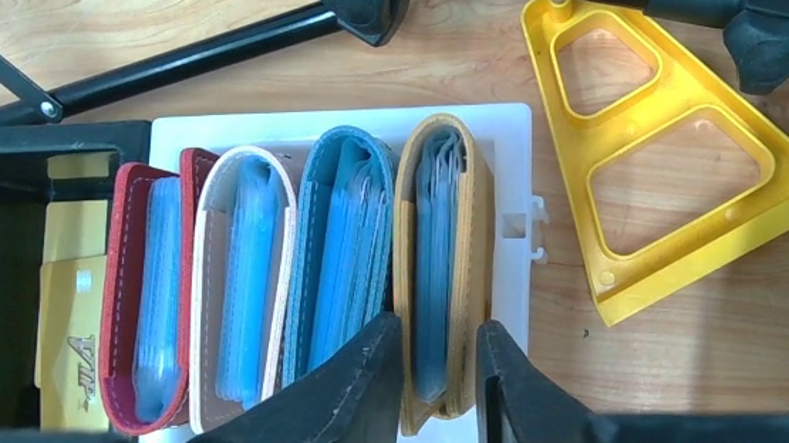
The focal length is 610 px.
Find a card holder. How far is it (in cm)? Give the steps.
Location: (444, 178)
Edges: (436, 416), (448, 115)
Span in pixels = √((448 − 436)² + (416 − 115)²) = 301 px
True span ≈ 7.3 cm
Distance = focal length × true span ÷ span in pixels = 610 × 7.3 ÷ 301 = 14.8 cm
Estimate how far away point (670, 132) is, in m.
0.236
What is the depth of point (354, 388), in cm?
9.7
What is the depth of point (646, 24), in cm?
23.2
